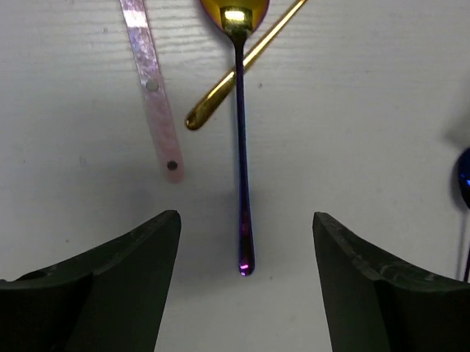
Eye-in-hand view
From the fingertips, the distance to the gold spoon near x=203, y=110 comes to 77 mm.
